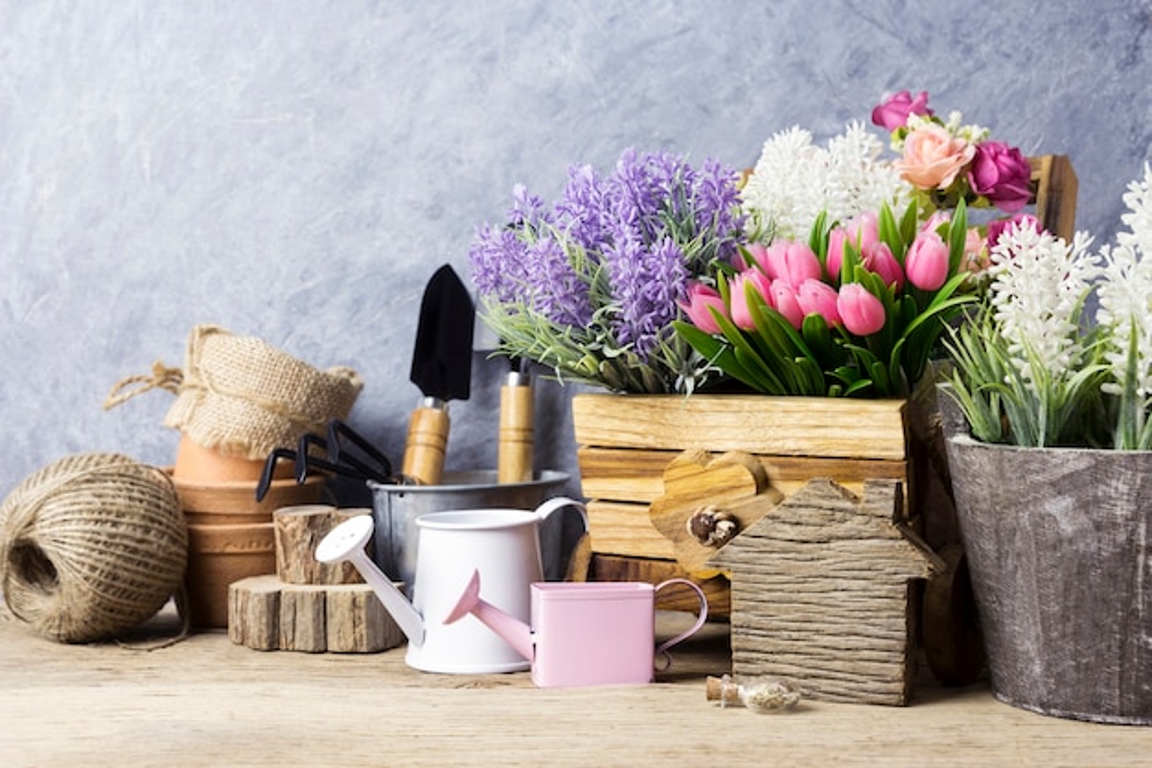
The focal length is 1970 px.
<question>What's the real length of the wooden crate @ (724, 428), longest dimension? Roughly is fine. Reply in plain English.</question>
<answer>Best guess, 177 millimeters.</answer>
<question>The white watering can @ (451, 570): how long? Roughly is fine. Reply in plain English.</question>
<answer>close to 143 millimeters</answer>
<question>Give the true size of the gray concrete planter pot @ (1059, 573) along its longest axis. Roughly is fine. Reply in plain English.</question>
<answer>Maybe 172 millimeters.</answer>
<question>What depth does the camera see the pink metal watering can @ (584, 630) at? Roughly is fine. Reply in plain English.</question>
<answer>The pink metal watering can @ (584, 630) sits about 996 millimeters away.</answer>
